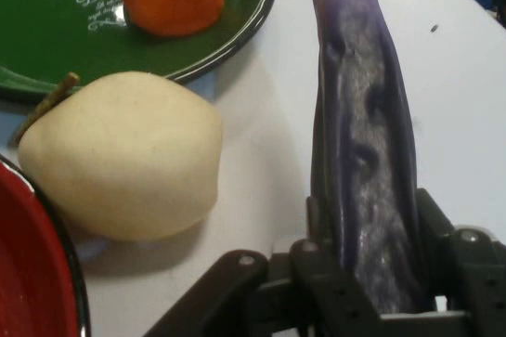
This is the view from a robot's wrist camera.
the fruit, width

about 0.088 m

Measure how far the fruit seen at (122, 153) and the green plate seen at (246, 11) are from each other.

about 0.147 m

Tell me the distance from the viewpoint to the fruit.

about 0.228 m

